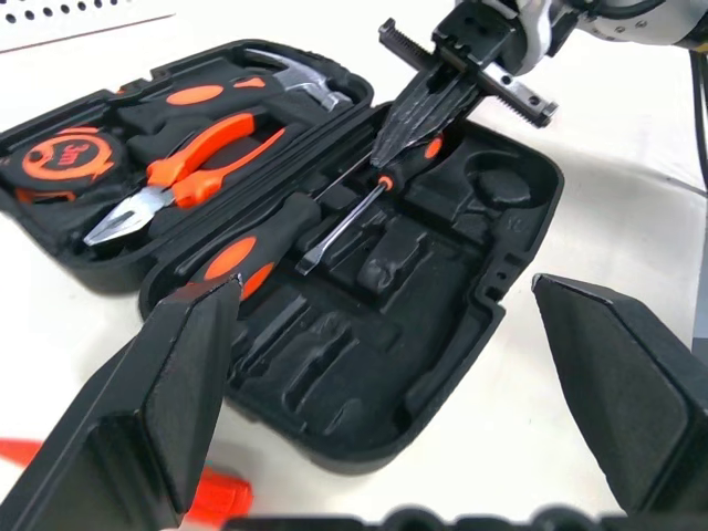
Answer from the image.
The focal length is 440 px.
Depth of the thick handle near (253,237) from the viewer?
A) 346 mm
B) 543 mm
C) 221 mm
C) 221 mm
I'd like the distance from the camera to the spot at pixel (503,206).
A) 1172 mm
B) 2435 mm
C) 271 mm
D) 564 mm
C) 271 mm
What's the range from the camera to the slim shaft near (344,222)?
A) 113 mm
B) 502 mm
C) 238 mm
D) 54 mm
C) 238 mm
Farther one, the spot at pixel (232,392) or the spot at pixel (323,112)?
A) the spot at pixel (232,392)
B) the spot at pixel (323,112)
B) the spot at pixel (323,112)
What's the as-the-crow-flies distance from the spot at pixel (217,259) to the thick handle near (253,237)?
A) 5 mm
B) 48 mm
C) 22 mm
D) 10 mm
C) 22 mm
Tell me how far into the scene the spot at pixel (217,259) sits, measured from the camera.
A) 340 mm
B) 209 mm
B) 209 mm
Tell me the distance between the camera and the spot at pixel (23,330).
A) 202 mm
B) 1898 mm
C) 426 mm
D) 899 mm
A) 202 mm
